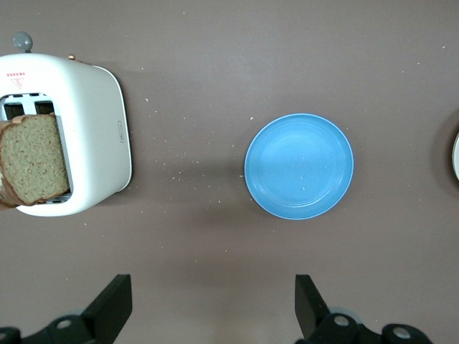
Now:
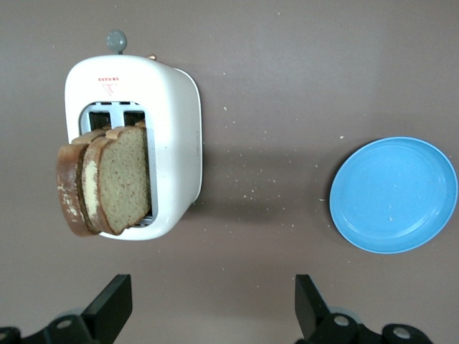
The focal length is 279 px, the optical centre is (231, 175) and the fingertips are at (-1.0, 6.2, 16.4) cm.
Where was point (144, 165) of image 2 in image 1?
[58, 148]
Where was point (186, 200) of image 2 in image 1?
[109, 181]
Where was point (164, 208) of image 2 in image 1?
[80, 185]
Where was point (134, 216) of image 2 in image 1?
[49, 192]
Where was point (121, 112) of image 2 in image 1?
[32, 102]
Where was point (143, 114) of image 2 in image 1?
[52, 103]
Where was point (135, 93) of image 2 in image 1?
[41, 85]
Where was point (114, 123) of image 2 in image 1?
[26, 113]
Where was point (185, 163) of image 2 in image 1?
[101, 147]
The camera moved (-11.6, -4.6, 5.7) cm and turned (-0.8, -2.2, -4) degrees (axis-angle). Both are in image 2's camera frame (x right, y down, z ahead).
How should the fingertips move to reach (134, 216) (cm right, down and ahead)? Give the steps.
Same point in image 1: (49, 192)
Lens distortion: small
Corrected for the turn = (49, 192) rotated by (0.8, 2.2, 4) degrees = (63, 176)
Parallax in x = 63 − 134 = -71 px
Pixels from centre = 63 − 231 = -168 px
Depth = (focal length × move right − pixels from centre × move ahead) ÷ parallax = (279 × (-11.6) − (-168) × 5.7) ÷ (-71) = (-3236.4 − (-957.6)) ÷ (-71) = -2278.8 ÷ (-71) = 32.1 cm
Right of the camera ≈ -11.3 cm
Down from the camera ≈ 4.8 cm
From the fingertips = (right, down, depth) − fingertips = (-11.3, 4.8, 32.1) − (-1.0, 6.2, 16.4) = (-10.3, -1.4, 15.7) cm
Would the fingertips close on that exact spot? no
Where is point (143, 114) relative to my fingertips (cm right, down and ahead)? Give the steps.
Same point in image 1: (52, 103)
Lens distortion: small
Corrected for the turn = (52, 103) rotated by (0.8, 2.2, 4) degrees = (72, 89)
Parallax in x = 72 − 143 = -71 px
Pixels from centre = 72 − 231 = -159 px
Depth = (focal length × move right − pixels from centre × move ahead) ÷ parallax = (279 × (-11.6) − (-159) × 5.7) ÷ (-71) = (-3236.4 − (-906.3)) ÷ (-71) = -2330.1 ÷ (-71) = 32.8 cm
Right of the camera = (x − centre x) × depth ÷ focal length = (143 − 231) × 32.8 ÷ 279 = -10.3 cm
Down from the camera = (y − centre y) × depth ÷ focal length = (114 − 175) × 32.8 ÷ 279 = -7.2 cm
From the fingertips = (right, down, depth) − fingertips = (-10.3, -7.2, 32.8) − (-1.0, 6.2, 16.4) = (-9.3, -13.4, 16.4) cm
Would the fingertips close on that exact spot? no
